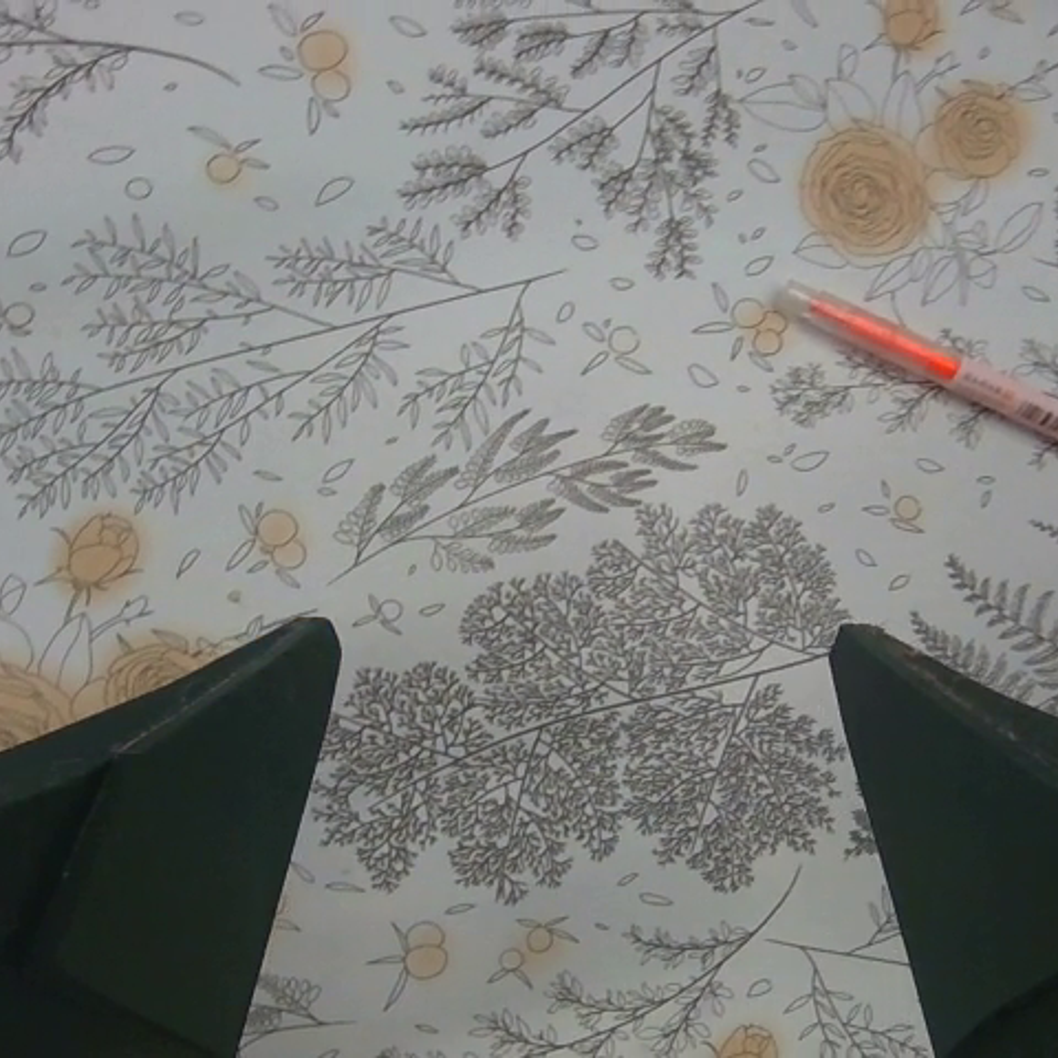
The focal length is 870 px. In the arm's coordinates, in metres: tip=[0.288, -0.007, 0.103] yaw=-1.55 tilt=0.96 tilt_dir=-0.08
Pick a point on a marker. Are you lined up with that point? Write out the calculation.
Marker: pixel (973, 380)
Where the gripper would land, going straight down: (545, 627)
Error right in the image ≈ 0.119 m
Error up in the image ≈ 0.069 m
Image right, in the arm's axes = (cos(yaw), sin(yaw)) = (cos(-1.55), sin(-1.55)) = (0.021, -1.000)
Image up, in the arm's axes = (-sin(yaw), cos(yaw)) = (1.000, 0.021)
Move = error right × image right + error up × image up = 0.119 × (0.021, -1.000) + 0.069 × (1.000, 0.021) = (0.071, -0.118) m
New position = tip + move = (0.288, -0.007) + (0.071, -0.118) = (0.359, -0.125) m
Distance to move = √(0.071² + (-0.118)²) = 0.138 m
Lined up (within 0.02 m)? 0.138 ≥ 0.02, so no
